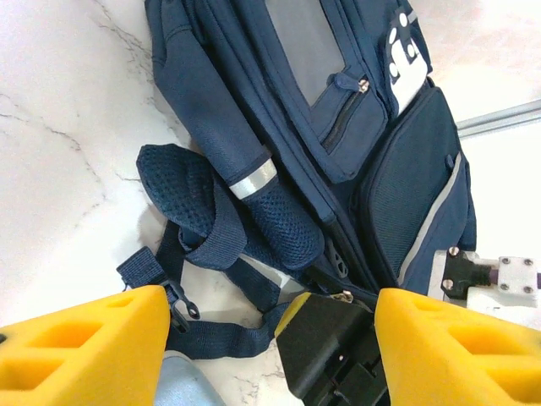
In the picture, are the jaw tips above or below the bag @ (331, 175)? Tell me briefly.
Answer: The jaw tips appear below the bag @ (331, 175) in the picture.
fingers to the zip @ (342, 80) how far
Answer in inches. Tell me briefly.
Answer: I'd put it at 9.3 inches.
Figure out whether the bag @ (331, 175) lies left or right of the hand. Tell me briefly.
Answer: Right, as far as I can tell.
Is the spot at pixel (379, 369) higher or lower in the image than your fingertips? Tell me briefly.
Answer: In the image, the spot at pixel (379, 369) appears lower than the fingertips.
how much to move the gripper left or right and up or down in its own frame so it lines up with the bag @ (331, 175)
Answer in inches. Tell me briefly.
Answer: Go 1.7 inches to the right and 1.3 inches down.
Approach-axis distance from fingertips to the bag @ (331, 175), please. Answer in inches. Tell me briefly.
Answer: Around 6.2 inches to go.
